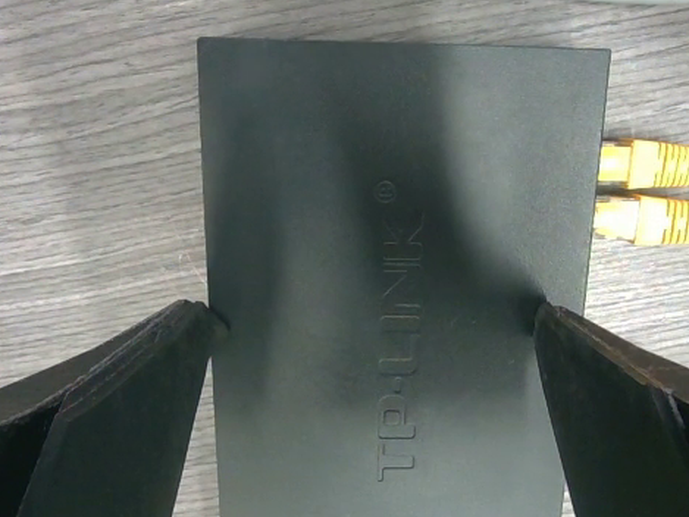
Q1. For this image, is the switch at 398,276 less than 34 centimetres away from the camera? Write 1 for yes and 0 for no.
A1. 1

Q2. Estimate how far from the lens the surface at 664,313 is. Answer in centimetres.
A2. 17.4 centimetres

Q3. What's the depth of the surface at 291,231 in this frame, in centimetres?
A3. 14.6 centimetres

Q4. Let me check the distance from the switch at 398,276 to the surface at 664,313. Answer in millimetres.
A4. 92 millimetres

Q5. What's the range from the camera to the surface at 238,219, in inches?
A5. 5.7 inches

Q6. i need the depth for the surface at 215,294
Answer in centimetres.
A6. 15.0 centimetres

